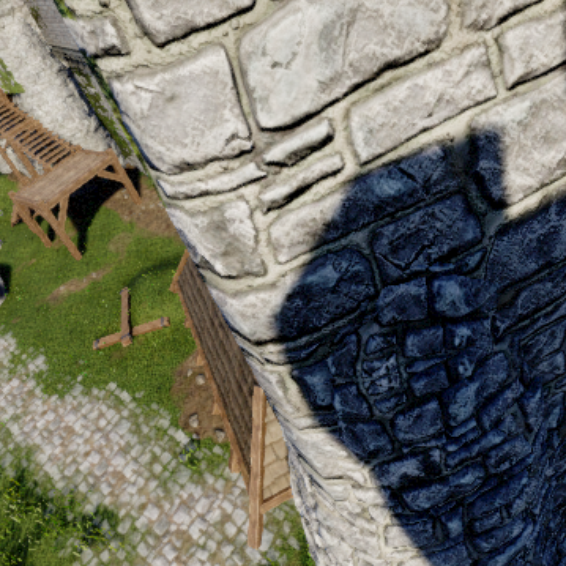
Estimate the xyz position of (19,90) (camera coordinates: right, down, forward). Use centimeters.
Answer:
(-1304, -953, 2304)

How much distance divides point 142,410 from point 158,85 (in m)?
14.4

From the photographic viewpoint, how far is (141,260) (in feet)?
69.1

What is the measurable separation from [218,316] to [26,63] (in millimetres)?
20411

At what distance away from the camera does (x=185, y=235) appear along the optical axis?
3052mm

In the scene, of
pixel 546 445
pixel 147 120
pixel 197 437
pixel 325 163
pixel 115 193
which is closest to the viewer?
pixel 147 120

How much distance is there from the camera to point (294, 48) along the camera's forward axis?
2.33 meters

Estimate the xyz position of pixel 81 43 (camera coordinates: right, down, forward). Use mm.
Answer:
(-980, -1164, 2256)

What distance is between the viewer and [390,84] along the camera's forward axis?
8.68 feet

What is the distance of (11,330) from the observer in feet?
65.9

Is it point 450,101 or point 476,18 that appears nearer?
point 476,18

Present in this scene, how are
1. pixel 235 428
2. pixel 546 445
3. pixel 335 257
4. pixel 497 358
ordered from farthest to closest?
pixel 235 428 → pixel 546 445 → pixel 497 358 → pixel 335 257

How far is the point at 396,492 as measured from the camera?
4779 mm

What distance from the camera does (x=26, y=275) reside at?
22980mm

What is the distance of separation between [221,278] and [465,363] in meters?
2.08

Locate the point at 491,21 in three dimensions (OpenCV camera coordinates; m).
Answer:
(1.12, -1.42, 2.67)

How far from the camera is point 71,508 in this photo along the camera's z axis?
13.7 m

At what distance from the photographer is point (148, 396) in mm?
15668

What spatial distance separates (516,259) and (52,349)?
59.7 ft

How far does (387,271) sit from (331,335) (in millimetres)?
574

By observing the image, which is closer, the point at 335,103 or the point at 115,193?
the point at 335,103

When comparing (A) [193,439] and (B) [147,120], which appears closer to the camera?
(B) [147,120]

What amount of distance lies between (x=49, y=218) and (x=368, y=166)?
20455 millimetres
